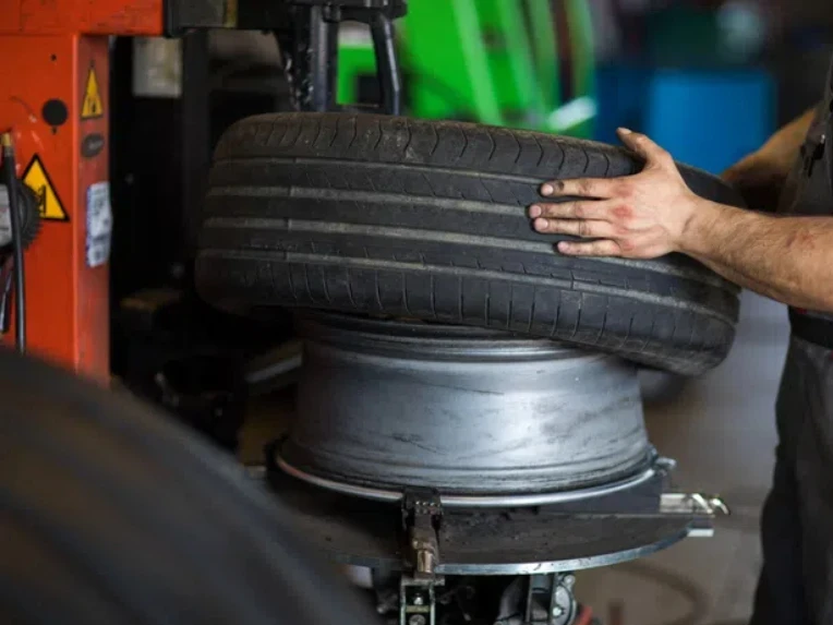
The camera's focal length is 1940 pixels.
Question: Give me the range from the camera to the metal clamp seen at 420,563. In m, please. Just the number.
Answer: 2.15

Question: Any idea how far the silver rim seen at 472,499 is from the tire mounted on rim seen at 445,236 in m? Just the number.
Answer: 0.35

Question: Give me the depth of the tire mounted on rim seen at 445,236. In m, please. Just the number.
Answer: 2.16

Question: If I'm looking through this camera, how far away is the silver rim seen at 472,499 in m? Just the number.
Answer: 2.32

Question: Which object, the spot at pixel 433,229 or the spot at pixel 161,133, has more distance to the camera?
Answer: spot at pixel 161,133

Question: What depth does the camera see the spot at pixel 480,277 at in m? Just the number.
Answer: 2.16

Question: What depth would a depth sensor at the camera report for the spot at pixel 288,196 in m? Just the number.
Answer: 2.21

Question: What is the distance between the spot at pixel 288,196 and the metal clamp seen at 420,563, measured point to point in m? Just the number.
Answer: 0.44

